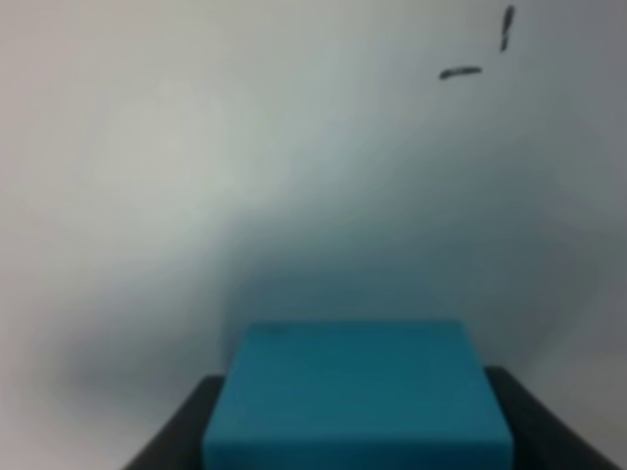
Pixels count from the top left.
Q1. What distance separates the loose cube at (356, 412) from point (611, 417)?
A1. 0.038 meters

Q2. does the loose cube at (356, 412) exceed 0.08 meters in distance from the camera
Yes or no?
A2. Yes

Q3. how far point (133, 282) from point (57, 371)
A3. 0.026 meters

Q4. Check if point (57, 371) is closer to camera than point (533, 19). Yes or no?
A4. No

